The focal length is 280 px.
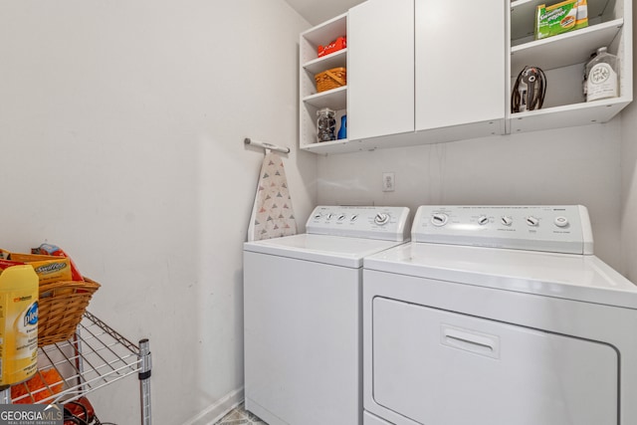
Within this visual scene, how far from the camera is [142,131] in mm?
1167

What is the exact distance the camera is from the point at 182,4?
130cm

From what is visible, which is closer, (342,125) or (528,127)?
(528,127)

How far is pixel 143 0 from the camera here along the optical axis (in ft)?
3.80

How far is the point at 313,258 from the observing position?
1.18m

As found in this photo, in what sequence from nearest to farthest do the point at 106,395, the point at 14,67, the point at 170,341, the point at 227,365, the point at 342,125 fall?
the point at 14,67, the point at 106,395, the point at 170,341, the point at 227,365, the point at 342,125

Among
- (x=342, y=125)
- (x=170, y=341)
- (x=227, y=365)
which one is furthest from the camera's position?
(x=342, y=125)

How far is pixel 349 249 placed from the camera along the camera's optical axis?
128 cm

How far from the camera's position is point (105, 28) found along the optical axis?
1.05 meters

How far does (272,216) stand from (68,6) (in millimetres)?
1204

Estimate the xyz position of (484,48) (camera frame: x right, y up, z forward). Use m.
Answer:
(0.75, 0.74, 1.26)

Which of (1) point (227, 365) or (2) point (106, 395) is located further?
(1) point (227, 365)

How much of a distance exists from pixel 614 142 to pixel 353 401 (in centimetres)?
161

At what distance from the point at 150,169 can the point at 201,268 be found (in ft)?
1.71

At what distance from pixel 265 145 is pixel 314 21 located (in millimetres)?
1125

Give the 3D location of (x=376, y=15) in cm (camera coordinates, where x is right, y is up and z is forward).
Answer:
(32, 109, 154)

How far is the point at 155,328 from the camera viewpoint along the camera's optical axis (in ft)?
4.00

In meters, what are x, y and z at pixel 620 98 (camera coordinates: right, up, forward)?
(1.13, 0.43, 1.05)

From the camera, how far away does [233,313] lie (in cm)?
154

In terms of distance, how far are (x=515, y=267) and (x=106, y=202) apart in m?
1.48

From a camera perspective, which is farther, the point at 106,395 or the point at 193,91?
the point at 193,91

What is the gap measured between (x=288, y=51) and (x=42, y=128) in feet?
4.81

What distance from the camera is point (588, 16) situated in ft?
4.23
